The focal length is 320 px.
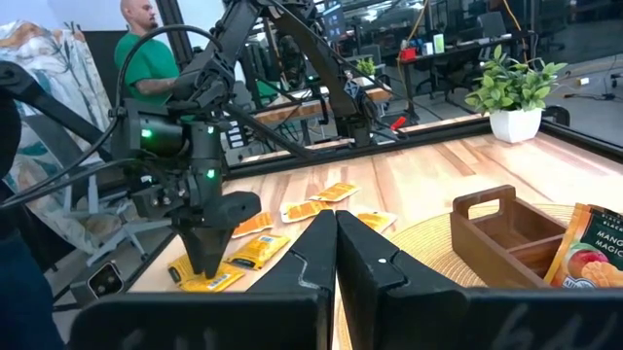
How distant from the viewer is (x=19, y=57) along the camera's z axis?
7.463 feet

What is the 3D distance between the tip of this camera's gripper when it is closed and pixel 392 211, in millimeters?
393

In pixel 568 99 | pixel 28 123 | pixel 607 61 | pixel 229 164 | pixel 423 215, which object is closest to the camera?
pixel 423 215

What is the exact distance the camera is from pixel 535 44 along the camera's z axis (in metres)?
4.191

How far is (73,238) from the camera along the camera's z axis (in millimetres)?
2535

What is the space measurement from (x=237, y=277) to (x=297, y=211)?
17.3 centimetres

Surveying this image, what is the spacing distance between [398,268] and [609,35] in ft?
19.364

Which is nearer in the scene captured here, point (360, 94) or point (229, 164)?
point (360, 94)

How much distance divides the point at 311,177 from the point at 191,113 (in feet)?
1.158

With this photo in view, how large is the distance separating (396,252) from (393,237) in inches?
14.29

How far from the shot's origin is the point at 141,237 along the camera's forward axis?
102.30 inches

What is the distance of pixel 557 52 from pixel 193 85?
5404 millimetres

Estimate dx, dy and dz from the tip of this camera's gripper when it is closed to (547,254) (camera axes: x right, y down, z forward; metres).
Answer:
(0.202, 0.054, 0.169)

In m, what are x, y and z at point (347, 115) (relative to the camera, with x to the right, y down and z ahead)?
(0.085, -0.130, 0.715)

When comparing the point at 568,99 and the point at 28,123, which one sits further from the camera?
the point at 568,99

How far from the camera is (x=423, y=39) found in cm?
404.1

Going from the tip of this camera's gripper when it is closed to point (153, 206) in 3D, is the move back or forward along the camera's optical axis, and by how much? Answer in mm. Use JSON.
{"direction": "forward", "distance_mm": 252}

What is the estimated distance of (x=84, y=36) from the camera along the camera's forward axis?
281.4 cm

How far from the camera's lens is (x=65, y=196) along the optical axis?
7.178 feet

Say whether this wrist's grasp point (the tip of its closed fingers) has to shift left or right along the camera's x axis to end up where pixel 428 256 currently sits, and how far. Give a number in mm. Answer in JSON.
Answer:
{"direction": "right", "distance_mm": 129}

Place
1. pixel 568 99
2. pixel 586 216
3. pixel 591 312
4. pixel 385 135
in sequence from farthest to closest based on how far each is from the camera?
pixel 568 99 → pixel 385 135 → pixel 586 216 → pixel 591 312

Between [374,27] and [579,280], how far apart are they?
4271 millimetres

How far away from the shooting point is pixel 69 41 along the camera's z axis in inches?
104.28

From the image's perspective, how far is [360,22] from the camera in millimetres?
3981

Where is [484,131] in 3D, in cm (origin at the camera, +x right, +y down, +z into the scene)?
(39.9, -9.4, 71.7)

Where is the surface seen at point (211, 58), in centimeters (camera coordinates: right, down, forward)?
(-12.9, -15.0, 41.5)

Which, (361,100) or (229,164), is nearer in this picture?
(361,100)
